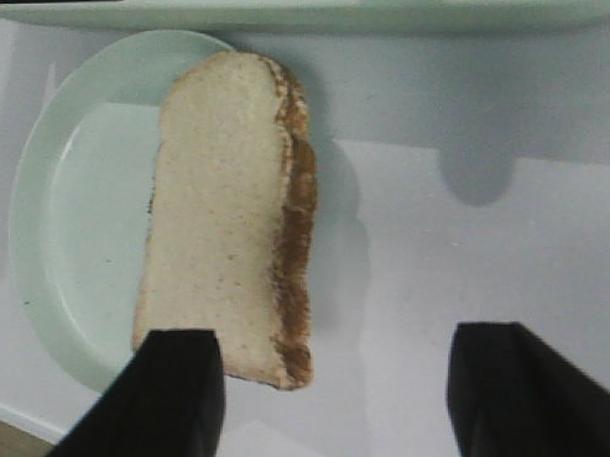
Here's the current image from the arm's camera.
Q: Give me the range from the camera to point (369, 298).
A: About 26.4 centimeters
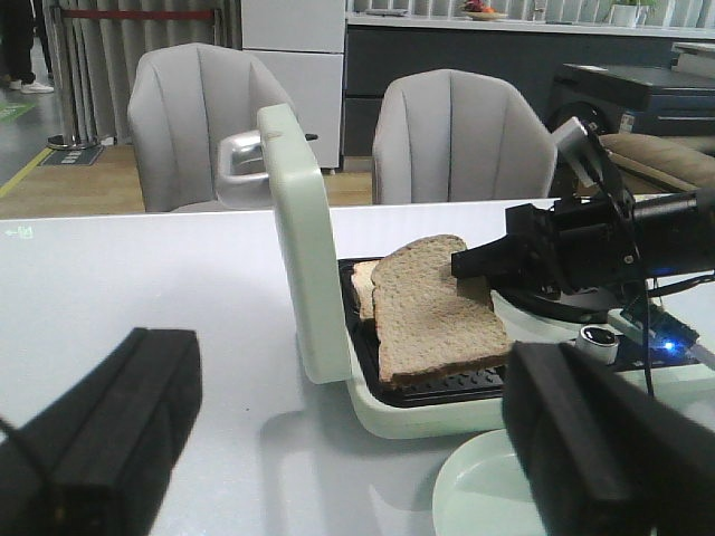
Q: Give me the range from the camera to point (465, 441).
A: About 45.6 centimeters
